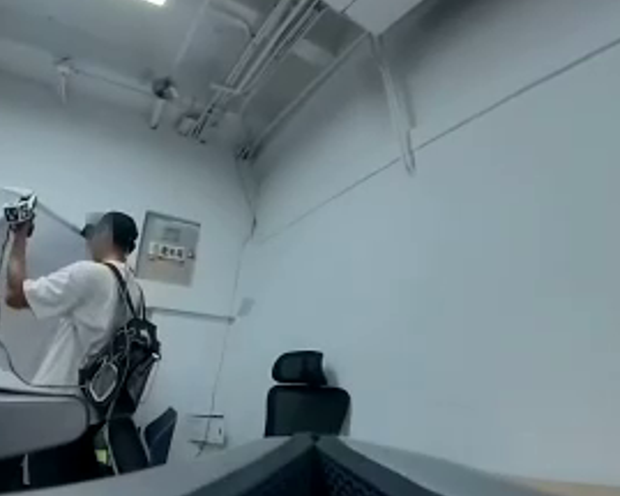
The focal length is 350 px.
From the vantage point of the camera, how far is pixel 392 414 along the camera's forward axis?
132.3 cm

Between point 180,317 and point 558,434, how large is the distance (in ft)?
7.597

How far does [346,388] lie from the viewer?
1577 mm

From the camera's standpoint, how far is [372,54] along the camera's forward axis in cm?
197.7

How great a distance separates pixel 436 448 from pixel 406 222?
3.063ft

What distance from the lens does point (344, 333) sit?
1676mm

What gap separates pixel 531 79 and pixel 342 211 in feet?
3.658

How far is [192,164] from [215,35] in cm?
101.0

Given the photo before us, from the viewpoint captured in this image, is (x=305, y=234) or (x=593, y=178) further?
(x=305, y=234)

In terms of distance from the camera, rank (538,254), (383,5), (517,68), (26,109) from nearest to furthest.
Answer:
(538,254), (517,68), (383,5), (26,109)

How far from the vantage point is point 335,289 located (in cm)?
180.6

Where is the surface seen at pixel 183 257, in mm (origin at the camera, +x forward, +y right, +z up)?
(2534, -949, -63)

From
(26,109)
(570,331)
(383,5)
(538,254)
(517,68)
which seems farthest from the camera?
(26,109)

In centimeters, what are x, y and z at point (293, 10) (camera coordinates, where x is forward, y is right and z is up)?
(178.4, -9.6, 134.4)

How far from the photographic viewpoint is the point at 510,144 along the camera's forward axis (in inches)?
45.61

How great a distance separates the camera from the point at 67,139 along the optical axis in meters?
2.240

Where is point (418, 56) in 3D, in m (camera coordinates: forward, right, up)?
(1.672, 0.559, 1.007)

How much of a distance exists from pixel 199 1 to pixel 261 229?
1.633 metres

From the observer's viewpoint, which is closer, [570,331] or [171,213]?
[570,331]

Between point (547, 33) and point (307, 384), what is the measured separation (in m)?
1.888

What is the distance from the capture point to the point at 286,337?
207.4 cm

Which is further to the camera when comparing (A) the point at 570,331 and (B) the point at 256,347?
(B) the point at 256,347

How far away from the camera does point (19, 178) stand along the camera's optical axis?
200.4 cm
